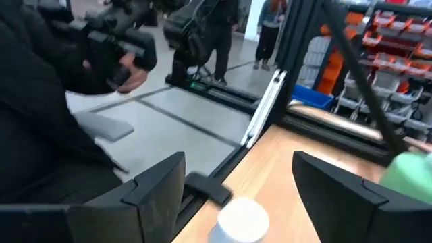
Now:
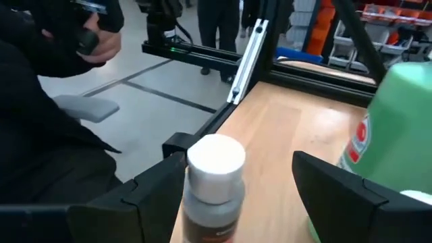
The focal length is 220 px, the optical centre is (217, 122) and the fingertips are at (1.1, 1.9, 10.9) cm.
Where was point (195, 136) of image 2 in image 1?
[208, 178]
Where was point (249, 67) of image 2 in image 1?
[265, 113]
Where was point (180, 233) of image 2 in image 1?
out of view
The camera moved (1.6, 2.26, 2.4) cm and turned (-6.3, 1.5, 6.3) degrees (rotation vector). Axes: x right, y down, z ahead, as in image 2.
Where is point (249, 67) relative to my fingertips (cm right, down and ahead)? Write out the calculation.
Match in image 1: (265, 113)
Lens distortion: small
Corrected for the turn = (265, 113) rotated by (6.3, -1.5, -6.3) degrees = (257, 84)
Shift in y = 84 - 67 = 17 px
Pixels from centre = 84 - 122 = -38 px
Depth = (focal length * move down - pixels from centre * move ahead) / shift = (220 * 2.26 - (-38) * 2.4) / 17 = (497.2 - (-91.2)) / 17 = 588.4 / 17 = 34.6 cm
Right of the camera = (x - centre x) * depth / focal length = (249 - 217) * 34.6 / 220 = 5.0 cm
Down from the camera = (y - centre y) * depth / focal length = (67 - 122) * 34.6 / 220 = -8.7 cm
Offset = (right, down, depth) - fingertips = (5.0, -8.7, 34.6) - (1.1, 1.9, 10.9) = (3.9, -10.6, 23.7) cm
Is that point where the fingertips would close? no
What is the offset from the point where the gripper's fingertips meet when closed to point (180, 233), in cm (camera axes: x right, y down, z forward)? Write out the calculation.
Match in image 1: out of view, so can't triangulate
Depth by eye: about 16.3 cm
Right of the camera = (x - centre x) * depth / focal length = (180 - 217) * 16.3 / 220 = -2.7 cm
Down from the camera = (y - centre y) * depth / focal length = (233 - 122) * 16.3 / 220 = 8.2 cm
Offset = (right, down, depth) - fingertips = (-2.7, 8.2, 16.3) - (1.1, 1.9, 10.9) = (-3.8, 6.3, 5.4) cm
Is that point where the fingertips would close? no
